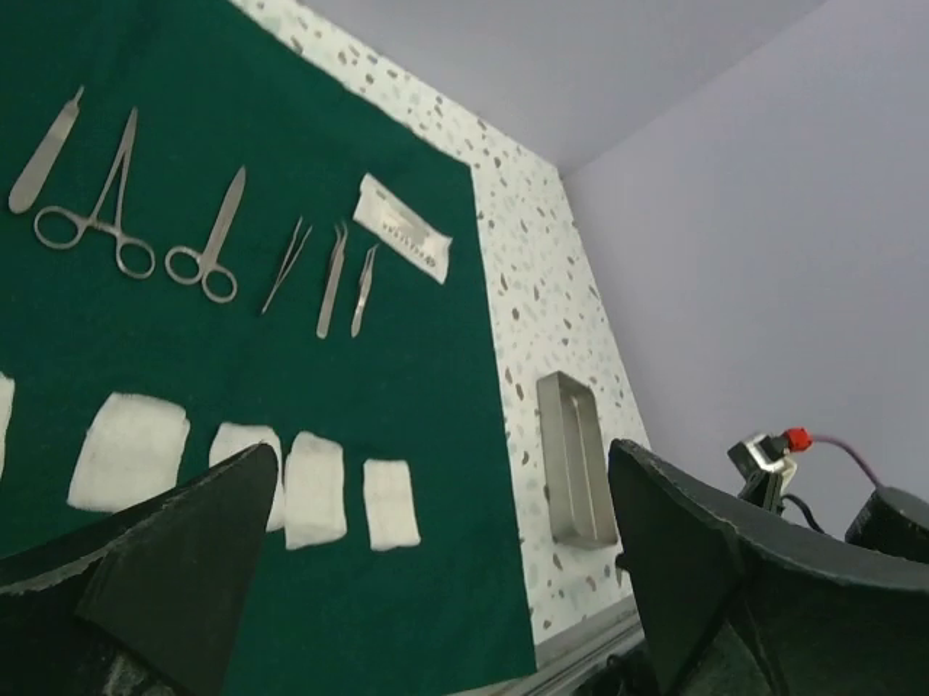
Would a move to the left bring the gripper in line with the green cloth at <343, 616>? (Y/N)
Y
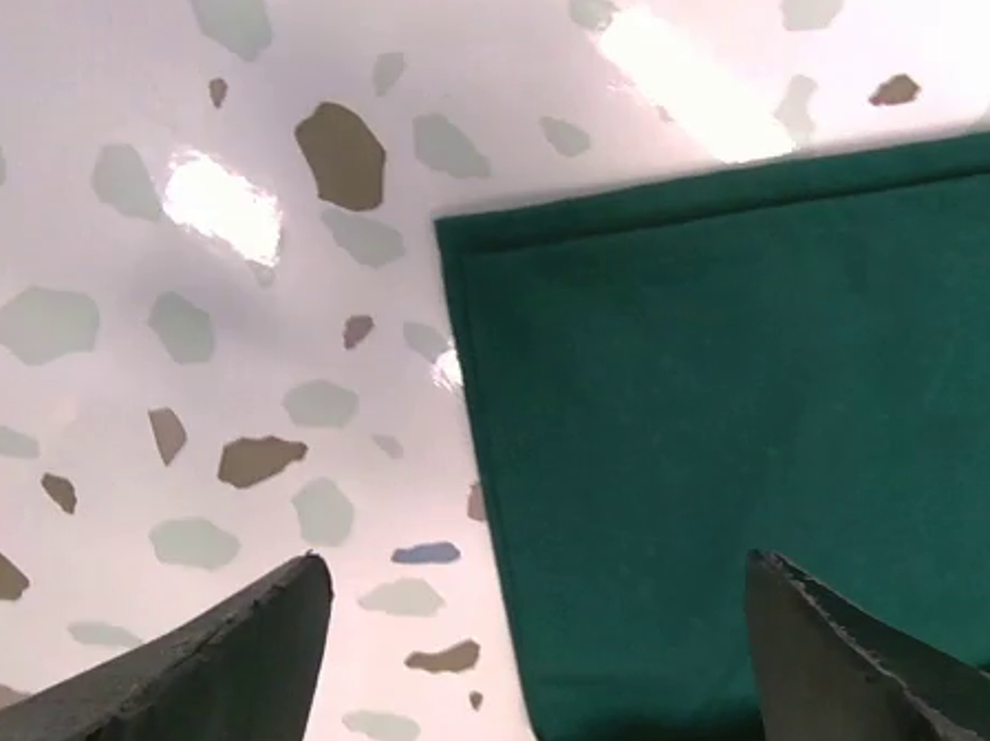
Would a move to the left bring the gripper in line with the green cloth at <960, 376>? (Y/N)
N
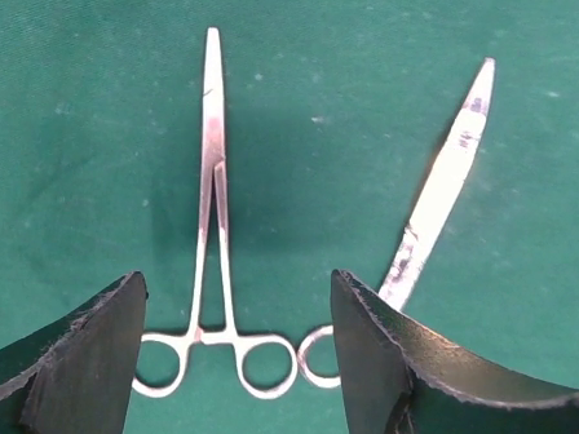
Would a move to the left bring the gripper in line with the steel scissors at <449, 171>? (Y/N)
N
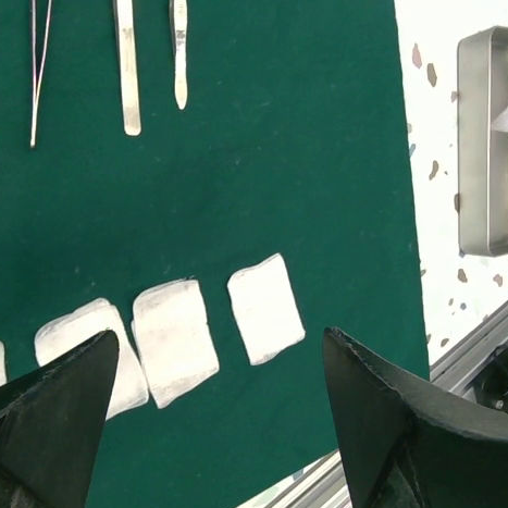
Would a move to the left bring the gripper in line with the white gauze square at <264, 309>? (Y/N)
N
